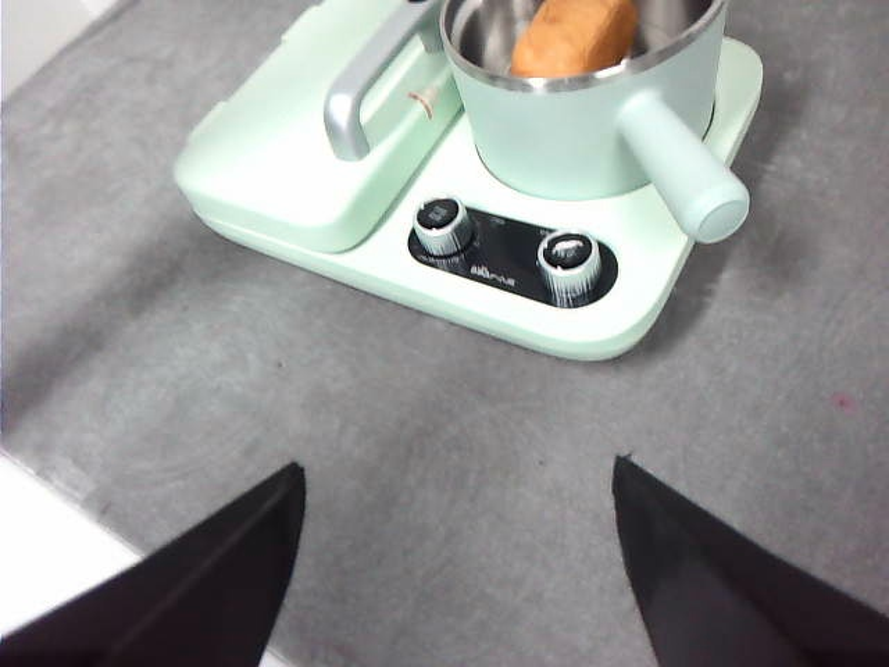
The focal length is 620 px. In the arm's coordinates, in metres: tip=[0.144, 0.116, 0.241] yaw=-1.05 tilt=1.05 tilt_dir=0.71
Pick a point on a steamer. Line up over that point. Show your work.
Steamer: pixel (584, 113)
Where the gripper would land: below the picture
Offset right in the picture ≈ 0.039 m
Offset up in the picture ≈ 0.230 m
Picture right, in the arm's axes = (cos(yaw), sin(yaw)) = (cos(-1.05), sin(-1.05)) = (0.498, -0.867)
Picture up, in the arm's axes = (-sin(yaw), cos(yaw)) = (0.867, 0.498)
Move = offset right × picture right + offset up × picture up = 0.039 × (0.498, -0.867) + 0.230 × (0.867, 0.498) = (0.219, 0.081) m
Goal = tip + move = (0.144, 0.116) + (0.219, 0.081) = (0.363, 0.197) m
Length of the move = √(0.219² + 0.081²) = 0.233 m
Lined up already (within 0.02 m)? 0.233 ≥ 0.02, so no
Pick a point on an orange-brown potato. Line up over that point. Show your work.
Orange-brown potato: pixel (577, 34)
Where the gripper would land: below the picture
Offset right in the picture ≈ 0.043 m
Offset up in the picture ≈ 0.278 m
Picture right, in the arm's axes = (cos(yaw), sin(yaw)) = (cos(-1.05), sin(-1.05)) = (0.498, -0.867)
Picture up, in the arm's axes = (-sin(yaw), cos(yaw)) = (0.867, 0.498)
Move = offset right × picture right + offset up × picture up = 0.043 × (0.498, -0.867) + 0.278 × (0.867, 0.498) = (0.262, 0.101) m
Goal = tip + move = (0.144, 0.116) + (0.262, 0.101) = (0.406, 0.217) m
Length of the move = √(0.262² + 0.101²) = 0.281 m
Lined up already (within 0.02 m)? 0.281 ≥ 0.02, so no
